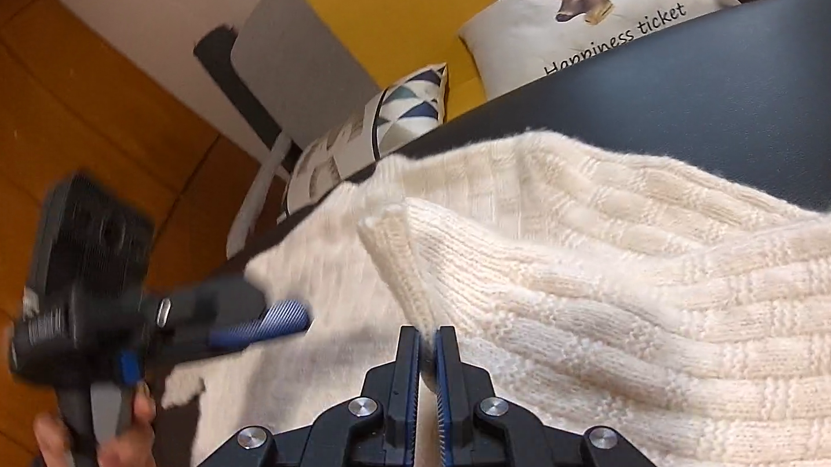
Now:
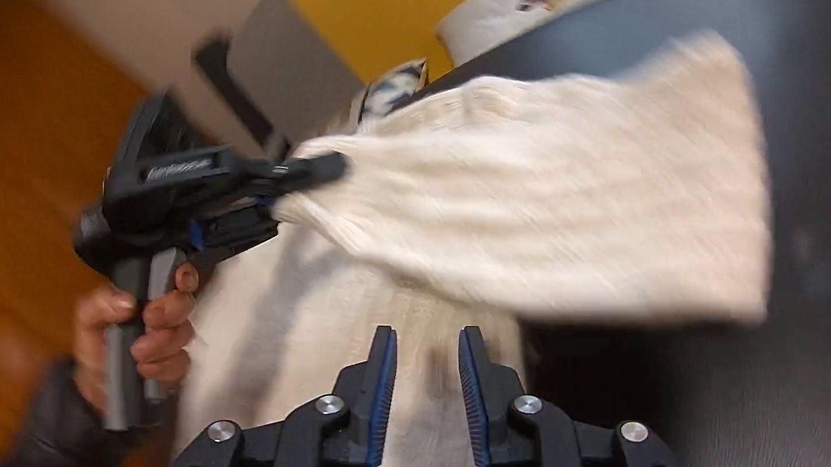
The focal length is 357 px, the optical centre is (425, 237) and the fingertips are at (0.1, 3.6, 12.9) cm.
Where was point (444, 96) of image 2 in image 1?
[490, 148]
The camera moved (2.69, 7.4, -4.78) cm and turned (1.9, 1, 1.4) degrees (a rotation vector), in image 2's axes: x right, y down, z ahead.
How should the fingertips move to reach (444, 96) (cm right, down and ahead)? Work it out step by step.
In image 1: (490, 148)
Lens distortion: too large to triangulate
Depth by eye ≈ 30.3 cm
Right of the camera ≈ 1.7 cm
Down from the camera ≈ -12.7 cm
From the fingertips = (right, down, depth) - fingertips = (1.7, -12.7, 30.3) - (0.1, 3.6, 12.9) = (1.6, -16.3, 17.4) cm
Would closing now pinch that exact spot? no
